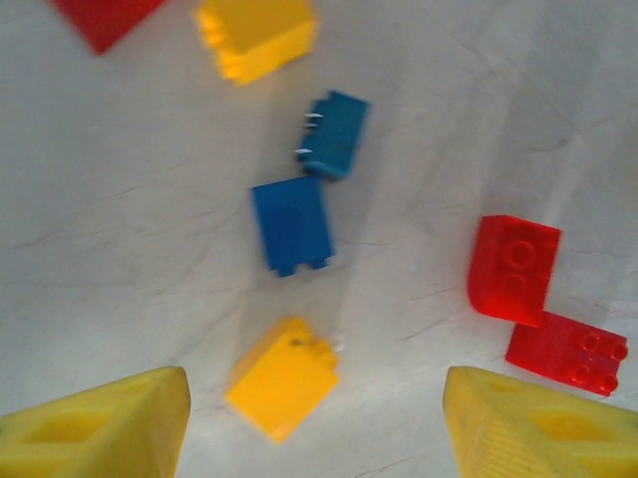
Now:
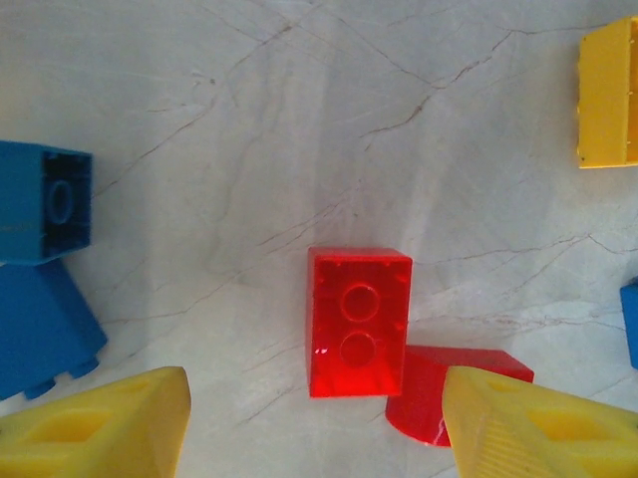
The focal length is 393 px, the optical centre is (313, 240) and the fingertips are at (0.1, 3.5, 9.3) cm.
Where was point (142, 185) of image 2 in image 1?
[380, 151]
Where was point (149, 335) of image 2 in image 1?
[358, 256]
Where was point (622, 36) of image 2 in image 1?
out of view
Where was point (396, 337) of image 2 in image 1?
[540, 285]
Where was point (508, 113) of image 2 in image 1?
[621, 156]
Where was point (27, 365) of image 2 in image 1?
[286, 249]
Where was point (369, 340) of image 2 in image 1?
[522, 282]
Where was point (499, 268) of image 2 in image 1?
[601, 265]
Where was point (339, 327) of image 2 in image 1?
[505, 268]
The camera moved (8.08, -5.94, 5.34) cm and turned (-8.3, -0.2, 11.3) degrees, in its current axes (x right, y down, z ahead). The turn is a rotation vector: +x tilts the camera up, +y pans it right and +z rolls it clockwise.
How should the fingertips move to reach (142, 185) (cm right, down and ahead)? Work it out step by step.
In image 1: (380, 151)
Lens distortion: small
Corrected for the turn = (380, 151) rotated by (8.3, 0.2, -11.3) degrees = (359, 77)
Disparity in x = 359 - 142 = 217 px
Pixels from centre = 359 - 313 = 46 px
Depth = (focal length * move right - pixels from centre * move ahead) / disparity = (393 * 8.08 - 46 * 5.34) / 217 = (3175.44 - 245.64) / 217 = 2929.8 / 217 = 13.5 cm
Right of the camera = (x - centre x) * depth / focal length = (142 - 313) * 13.5 / 393 = -5.9 cm
Down from the camera = (y - centre y) * depth / focal length = (185 - 240) * 13.5 / 393 = -1.9 cm
Offset = (right, down, depth) - fingertips = (-5.9, -1.9, 13.5) - (0.1, 3.5, 9.3) = (-6.0, -5.4, 4.2) cm
Would the fingertips close on that exact spot? no
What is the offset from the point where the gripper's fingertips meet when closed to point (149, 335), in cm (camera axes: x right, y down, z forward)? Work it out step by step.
In image 1: (358, 256)
Lens distortion: small
Corrected for the turn = (358, 256) rotated by (8.3, 0.2, -11.3) degrees = (356, 190)
Disparity in x = 356 - 149 = 207 px
Pixels from centre = 356 - 313 = 43 px
Depth = (focal length * move right - pixels from centre * move ahead) / disparity = (393 * 8.08 - 43 * 5.34) / 207 = (3175.44 - 229.62) / 207 = 2945.82 / 207 = 14.2 cm
Right of the camera = (x - centre x) * depth / focal length = (149 - 313) * 14.2 / 393 = -5.9 cm
Down from the camera = (y - centre y) * depth / focal length = (335 - 240) * 14.2 / 393 = 3.4 cm
Offset = (right, down, depth) - fingertips = (-5.9, 3.4, 14.2) - (0.1, 3.5, 9.3) = (-6.0, -0.1, 4.9) cm
Would the fingertips close on that exact spot? no
